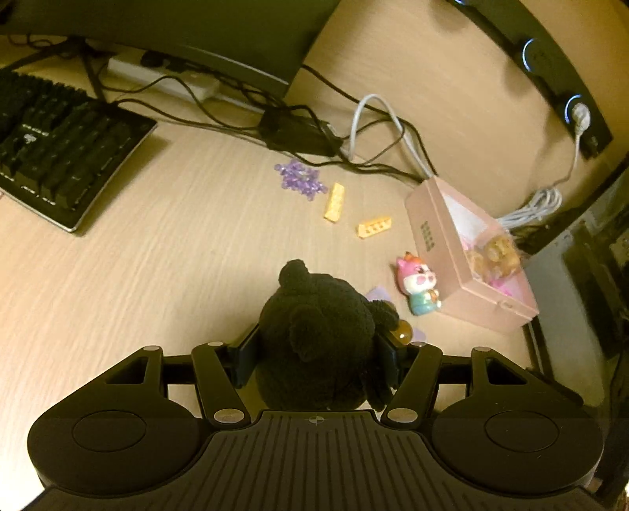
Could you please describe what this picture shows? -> A black gripper is around a dark plush toy on a light wooden surface, with a keyboard, a monitor, tangled cables, small yellow and purple items, a colourful figurine and a pink box nearby.
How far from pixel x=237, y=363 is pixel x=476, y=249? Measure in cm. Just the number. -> 51.9
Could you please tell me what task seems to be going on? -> The gripper seems to be picking up or moving a dark plush toy.
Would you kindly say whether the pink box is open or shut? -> The pink box is open, with some things visible inside it.
